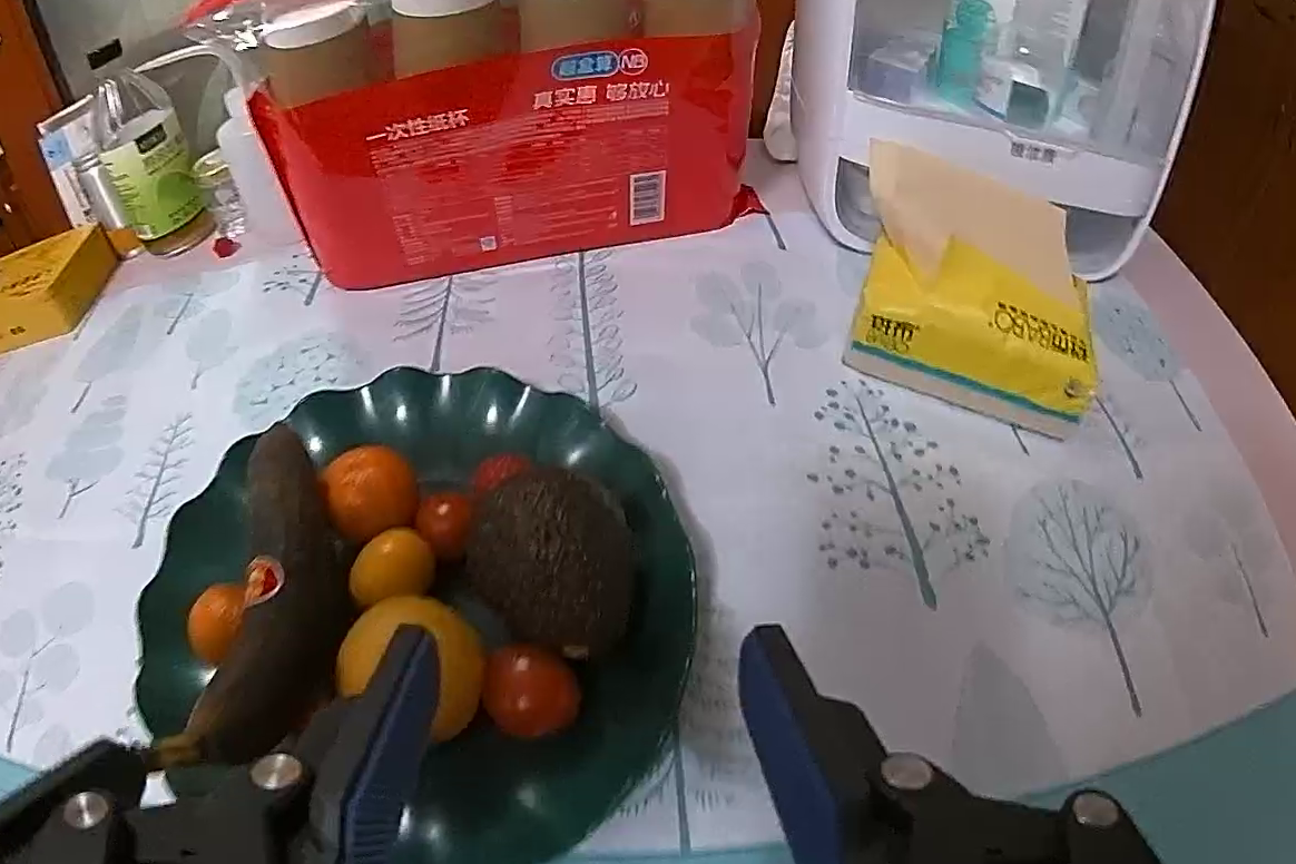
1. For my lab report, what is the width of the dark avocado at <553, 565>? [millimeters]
61
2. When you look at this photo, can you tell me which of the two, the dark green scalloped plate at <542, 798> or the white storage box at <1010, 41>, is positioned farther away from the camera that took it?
white storage box
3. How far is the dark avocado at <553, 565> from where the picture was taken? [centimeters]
22.5
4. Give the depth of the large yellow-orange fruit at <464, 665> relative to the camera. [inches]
8.6
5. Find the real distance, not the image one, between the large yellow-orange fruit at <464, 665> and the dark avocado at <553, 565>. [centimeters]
4.6
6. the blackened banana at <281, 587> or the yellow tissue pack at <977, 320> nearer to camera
blackened banana
